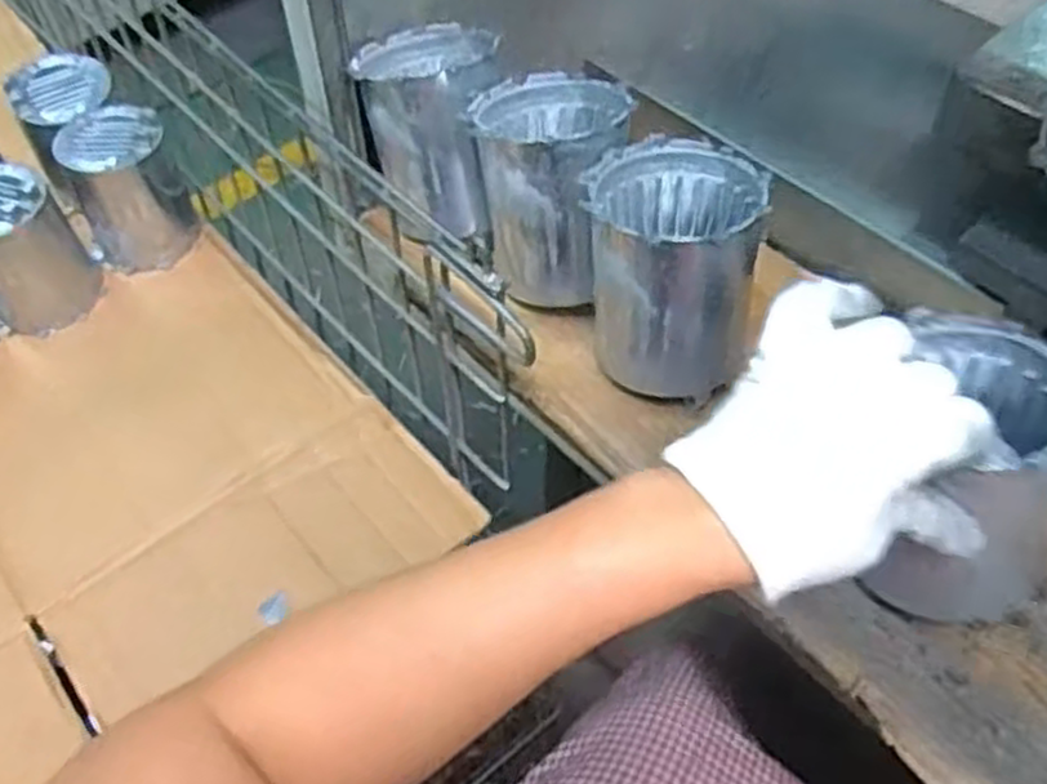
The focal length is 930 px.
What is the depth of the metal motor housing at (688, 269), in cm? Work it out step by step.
Opposite edges: (676, 138), (676, 399)
Real span ≈ 14.8 cm
Apparent span = 399 - 138 = 261 px
Depth = focal length · real span / apparent span = 930 · 14.8 / 261 = 52.7 cm
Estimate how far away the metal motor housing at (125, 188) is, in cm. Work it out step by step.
Opposite edges: (93, 110), (170, 265)
Real span ≈ 15.4 cm
Apparent span = √((170 - 93)² + (265 - 110)²) = 173 px
Depth = focal length · real span / apparent span = 930 · 15.4 / 173 = 82.8 cm
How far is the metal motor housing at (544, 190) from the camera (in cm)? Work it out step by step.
Opposite edges: (550, 72), (550, 309)
Real span ≈ 14.9 cm
Apparent span = 309 - 72 = 237 px
Depth = focal length · real span / apparent span = 930 · 14.9 / 237 = 58.5 cm
